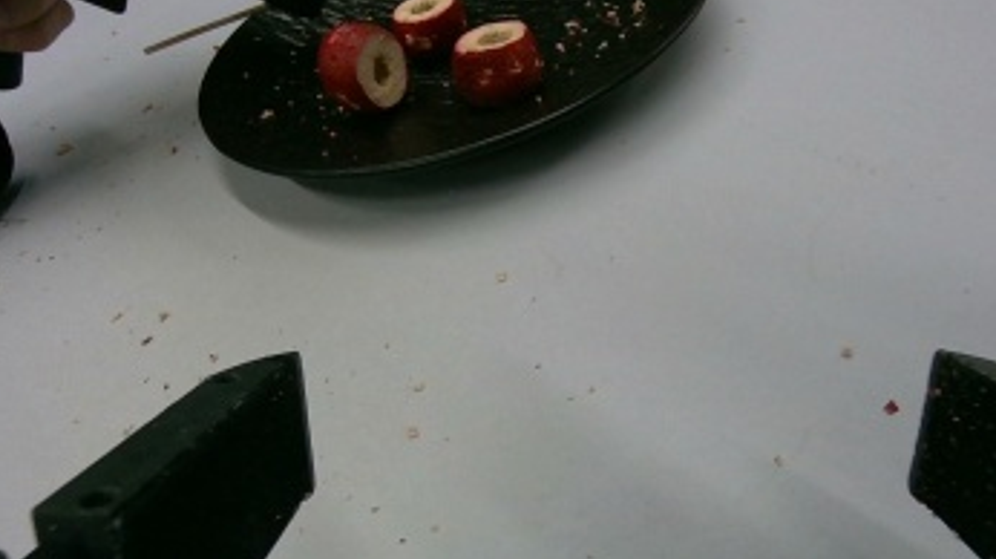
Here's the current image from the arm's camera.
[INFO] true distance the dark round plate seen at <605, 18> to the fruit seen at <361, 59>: 3.6 inches
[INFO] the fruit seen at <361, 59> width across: 1.3 inches
